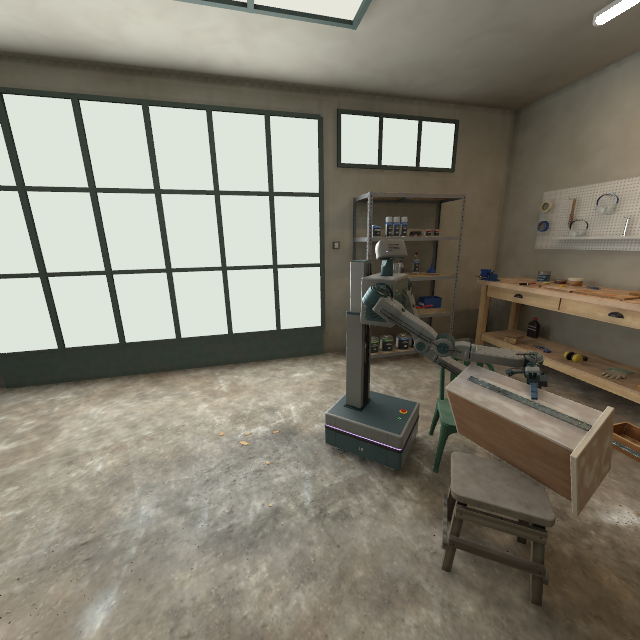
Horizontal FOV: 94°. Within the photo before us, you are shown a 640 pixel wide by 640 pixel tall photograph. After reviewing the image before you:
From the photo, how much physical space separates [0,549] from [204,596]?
103.0 cm

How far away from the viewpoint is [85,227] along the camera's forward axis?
275.6 centimetres

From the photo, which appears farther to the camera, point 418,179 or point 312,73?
point 418,179

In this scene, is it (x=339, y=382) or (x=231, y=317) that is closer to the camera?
(x=339, y=382)

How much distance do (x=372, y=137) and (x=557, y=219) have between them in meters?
2.14

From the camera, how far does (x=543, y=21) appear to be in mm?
2080

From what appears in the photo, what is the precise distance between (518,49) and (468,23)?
63.0cm

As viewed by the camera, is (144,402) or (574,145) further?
(574,145)

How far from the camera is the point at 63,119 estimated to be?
2.53 metres

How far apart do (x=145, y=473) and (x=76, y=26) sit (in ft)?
9.94

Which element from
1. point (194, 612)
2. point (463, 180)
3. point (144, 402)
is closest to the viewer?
point (194, 612)

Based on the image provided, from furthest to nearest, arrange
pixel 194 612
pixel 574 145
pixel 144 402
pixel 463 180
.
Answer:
pixel 463 180 > pixel 574 145 > pixel 144 402 > pixel 194 612

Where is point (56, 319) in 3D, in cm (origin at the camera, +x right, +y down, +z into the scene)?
(-252.3, -0.5, 285.2)

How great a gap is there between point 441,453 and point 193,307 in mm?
2658

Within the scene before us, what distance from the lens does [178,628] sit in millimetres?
1075

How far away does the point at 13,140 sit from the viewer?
2.48 metres

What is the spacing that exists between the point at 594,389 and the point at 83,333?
16.011ft

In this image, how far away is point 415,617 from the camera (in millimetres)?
1095

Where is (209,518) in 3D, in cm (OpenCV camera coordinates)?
(-55.7, 100.1, 150.2)

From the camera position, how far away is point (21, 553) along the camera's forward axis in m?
1.35

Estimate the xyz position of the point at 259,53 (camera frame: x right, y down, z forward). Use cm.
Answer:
(-48.4, -213.1, 238.2)

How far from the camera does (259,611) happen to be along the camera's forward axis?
1.12 meters

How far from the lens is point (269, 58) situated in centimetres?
244.9
